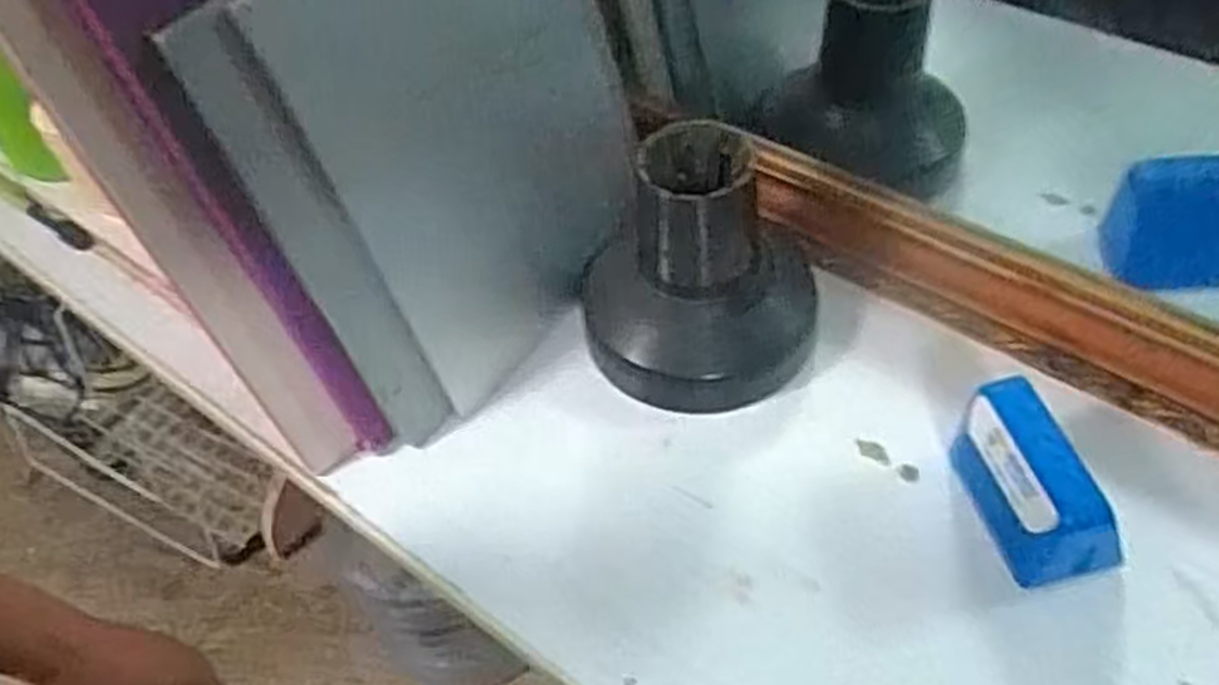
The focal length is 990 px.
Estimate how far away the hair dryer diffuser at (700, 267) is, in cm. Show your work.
Endpoints: (700, 120), (700, 413)
Real size: about 18.3 cm
Size in the image = 413 - 120 = 293 px
Distance from the camera = focal length * real size / size in the image = 990 * 18.3 / 293 = 61.8 cm
